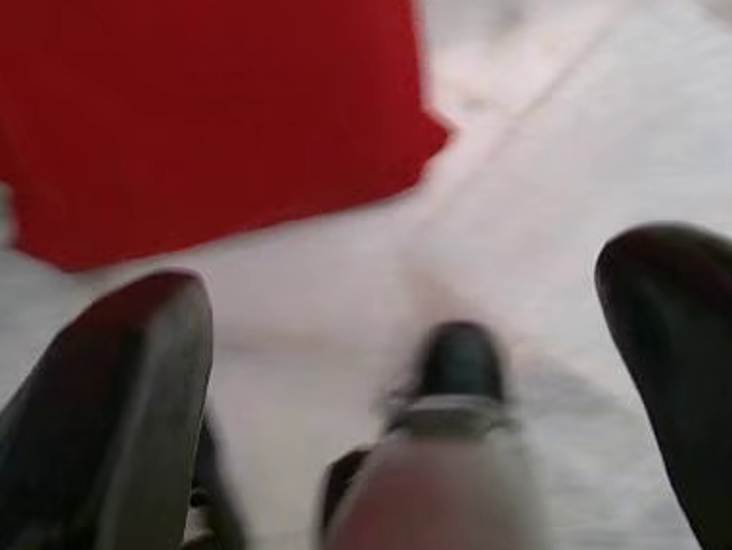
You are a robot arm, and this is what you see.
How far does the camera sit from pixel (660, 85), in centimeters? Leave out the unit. 62
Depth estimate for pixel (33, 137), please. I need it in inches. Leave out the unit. 17
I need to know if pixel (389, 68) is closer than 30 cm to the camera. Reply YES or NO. NO
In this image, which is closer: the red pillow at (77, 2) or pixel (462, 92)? red pillow at (77, 2)
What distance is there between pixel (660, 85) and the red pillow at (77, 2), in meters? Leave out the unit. 0.45
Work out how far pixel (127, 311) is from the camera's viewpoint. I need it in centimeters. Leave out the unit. 8
